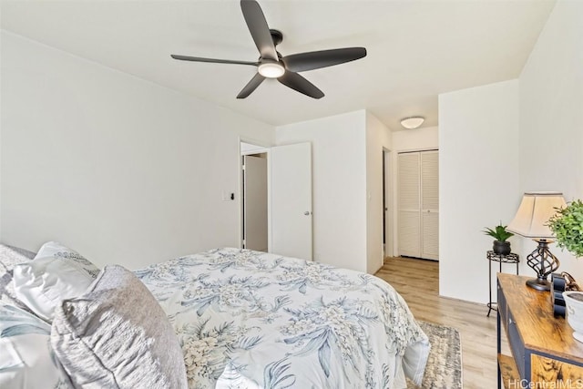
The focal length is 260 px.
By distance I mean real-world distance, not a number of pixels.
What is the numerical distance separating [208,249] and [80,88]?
1985 millimetres

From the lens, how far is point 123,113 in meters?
2.45

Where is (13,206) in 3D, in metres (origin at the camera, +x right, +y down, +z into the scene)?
(-1.96, 0.08, 1.84)

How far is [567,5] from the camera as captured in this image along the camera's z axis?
145cm

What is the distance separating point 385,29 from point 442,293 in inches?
111

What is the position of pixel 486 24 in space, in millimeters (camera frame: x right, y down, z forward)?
(1341, -1169, 1793)

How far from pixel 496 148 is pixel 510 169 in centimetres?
26

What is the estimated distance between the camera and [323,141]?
391 cm

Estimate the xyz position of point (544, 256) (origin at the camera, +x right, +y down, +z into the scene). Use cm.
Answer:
(136, 33, 140)

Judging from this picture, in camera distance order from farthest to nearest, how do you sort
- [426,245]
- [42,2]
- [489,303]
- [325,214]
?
[426,245] → [325,214] → [489,303] → [42,2]

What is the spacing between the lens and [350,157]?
3.64 meters

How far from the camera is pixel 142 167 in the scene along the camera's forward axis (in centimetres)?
258

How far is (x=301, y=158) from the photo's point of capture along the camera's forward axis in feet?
12.9

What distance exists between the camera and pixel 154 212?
8.74 feet

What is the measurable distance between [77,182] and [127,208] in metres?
0.44

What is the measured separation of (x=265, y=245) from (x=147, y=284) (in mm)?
3508

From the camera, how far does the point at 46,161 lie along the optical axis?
199 centimetres

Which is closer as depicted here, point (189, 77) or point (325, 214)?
point (189, 77)

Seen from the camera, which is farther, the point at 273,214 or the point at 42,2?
the point at 273,214

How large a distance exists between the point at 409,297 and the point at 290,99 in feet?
8.91

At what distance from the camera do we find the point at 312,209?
157 inches

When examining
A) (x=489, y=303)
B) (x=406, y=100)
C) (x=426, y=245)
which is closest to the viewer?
(x=489, y=303)

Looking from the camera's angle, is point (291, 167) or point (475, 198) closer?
point (475, 198)
